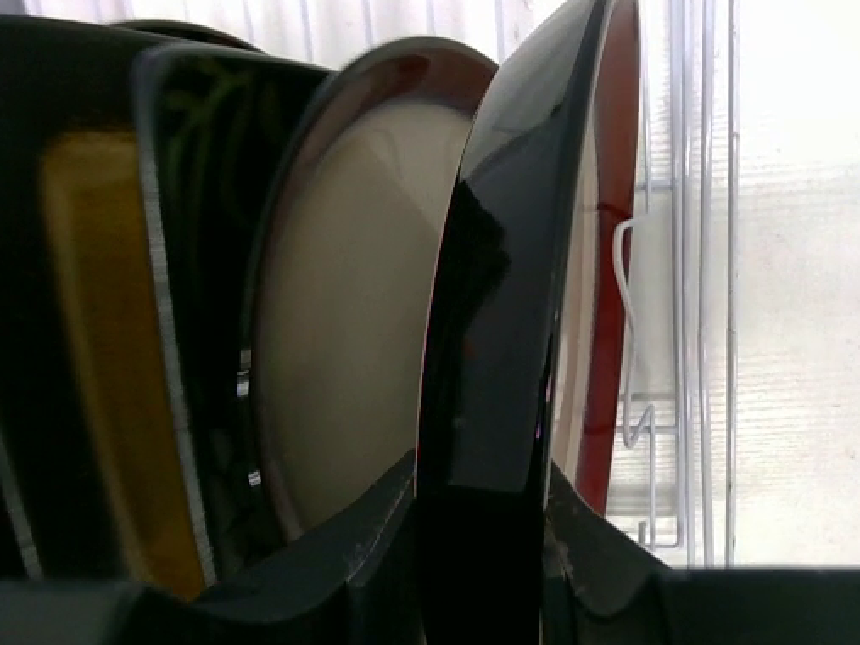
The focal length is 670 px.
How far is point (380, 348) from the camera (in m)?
0.164
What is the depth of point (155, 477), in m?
0.183
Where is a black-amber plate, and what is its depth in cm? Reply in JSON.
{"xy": [219, 112], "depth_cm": 14.0}
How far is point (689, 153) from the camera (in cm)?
29.5
